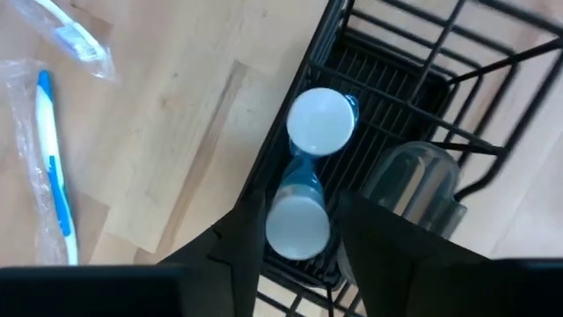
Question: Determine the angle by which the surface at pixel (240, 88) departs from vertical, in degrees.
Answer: 90 deg.

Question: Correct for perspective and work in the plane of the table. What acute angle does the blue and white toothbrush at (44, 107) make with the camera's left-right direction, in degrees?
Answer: 86 deg.

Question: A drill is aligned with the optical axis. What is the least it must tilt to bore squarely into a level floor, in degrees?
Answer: 8 deg.

